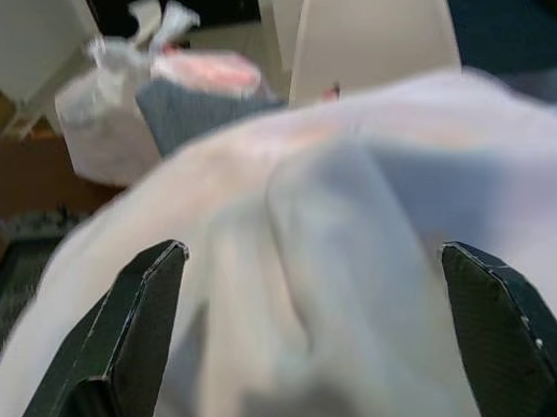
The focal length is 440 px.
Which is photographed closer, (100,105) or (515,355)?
(515,355)

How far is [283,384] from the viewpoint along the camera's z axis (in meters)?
0.106

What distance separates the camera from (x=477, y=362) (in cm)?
9.0

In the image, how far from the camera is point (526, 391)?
0.074 m

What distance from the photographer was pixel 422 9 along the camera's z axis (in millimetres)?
864

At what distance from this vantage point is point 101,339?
73mm

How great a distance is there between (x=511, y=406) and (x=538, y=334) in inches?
0.59

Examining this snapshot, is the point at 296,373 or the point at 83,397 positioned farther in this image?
the point at 296,373

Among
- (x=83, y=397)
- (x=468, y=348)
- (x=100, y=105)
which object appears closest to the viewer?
(x=83, y=397)

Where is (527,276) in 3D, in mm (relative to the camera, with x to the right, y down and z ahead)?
(71, 20, 125)

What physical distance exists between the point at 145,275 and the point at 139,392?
0.85 inches

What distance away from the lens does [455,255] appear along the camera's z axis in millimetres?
102

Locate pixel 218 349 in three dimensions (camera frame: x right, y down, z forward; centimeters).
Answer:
(-1.7, 3.9, 12.2)

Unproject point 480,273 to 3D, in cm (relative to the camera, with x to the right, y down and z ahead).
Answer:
(4.2, 1.4, 9.1)

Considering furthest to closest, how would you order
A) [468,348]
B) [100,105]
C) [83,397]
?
[100,105] → [468,348] → [83,397]

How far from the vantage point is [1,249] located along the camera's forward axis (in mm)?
488

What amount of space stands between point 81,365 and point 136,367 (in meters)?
0.011

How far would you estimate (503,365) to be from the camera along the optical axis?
8.1 cm

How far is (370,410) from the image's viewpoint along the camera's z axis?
97mm

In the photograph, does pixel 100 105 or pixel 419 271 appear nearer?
pixel 419 271

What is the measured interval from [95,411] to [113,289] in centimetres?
2.2

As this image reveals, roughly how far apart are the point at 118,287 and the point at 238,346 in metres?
0.047
